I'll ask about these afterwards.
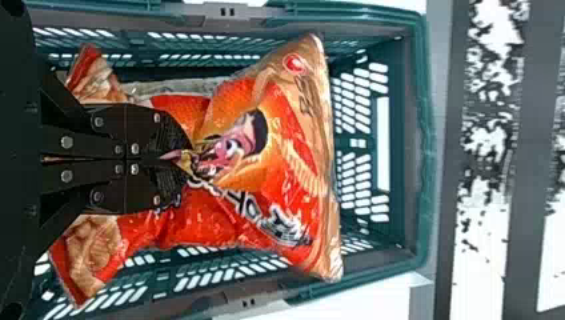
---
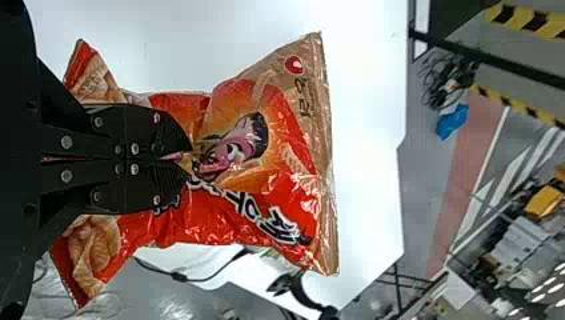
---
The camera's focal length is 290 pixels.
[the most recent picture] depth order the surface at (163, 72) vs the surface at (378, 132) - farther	the surface at (378, 132)
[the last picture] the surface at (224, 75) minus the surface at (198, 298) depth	-1.7 m
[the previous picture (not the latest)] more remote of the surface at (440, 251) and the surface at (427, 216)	the surface at (440, 251)
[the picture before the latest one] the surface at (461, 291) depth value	1.6 m
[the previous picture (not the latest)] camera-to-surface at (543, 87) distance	1.6 m
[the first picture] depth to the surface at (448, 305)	1.5 m
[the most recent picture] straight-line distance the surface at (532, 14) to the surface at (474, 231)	7.0 m
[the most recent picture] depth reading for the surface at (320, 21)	0.4 m
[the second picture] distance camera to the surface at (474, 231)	7.2 m
